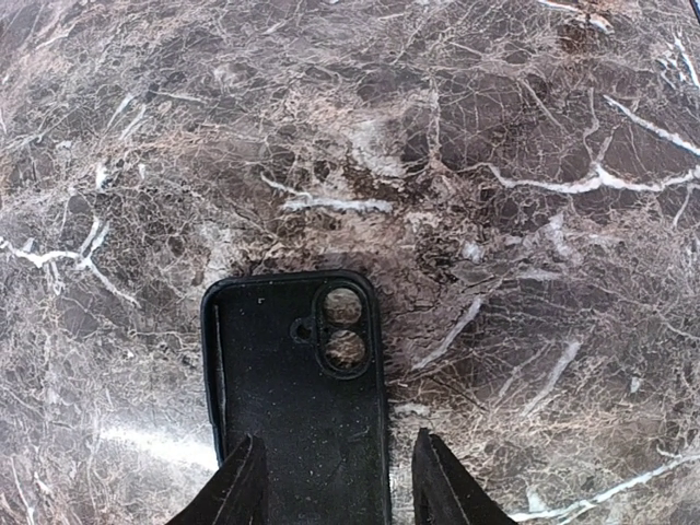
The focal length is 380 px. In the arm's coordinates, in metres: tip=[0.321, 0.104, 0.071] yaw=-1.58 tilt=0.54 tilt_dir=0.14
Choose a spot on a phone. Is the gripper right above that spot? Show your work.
Phone: pixel (295, 372)
Spot straight below the gripper: (354, 398)
Offset right in the image ≈ -0.025 m
Offset up in the image ≈ 0.011 m
Image right, in the arm's axes = (cos(yaw), sin(yaw)) = (cos(-1.58), sin(-1.58)) = (-0.009, -1.000)
Image up, in the arm's axes = (-sin(yaw), cos(yaw)) = (1.000, -0.009)
Move = offset right · image right + offset up · image up = -0.025 · (-0.009, -1.000) + 0.011 · (1.000, -0.009) = (0.011, 0.025) m
Target = tip + move = (0.321, 0.104) + (0.011, 0.025) = (0.332, 0.129) m
Distance to move = √(0.011² + 0.025²) = 0.027 m
Lined up (within 0.02 m)? 0.027 ≥ 0.02, so no
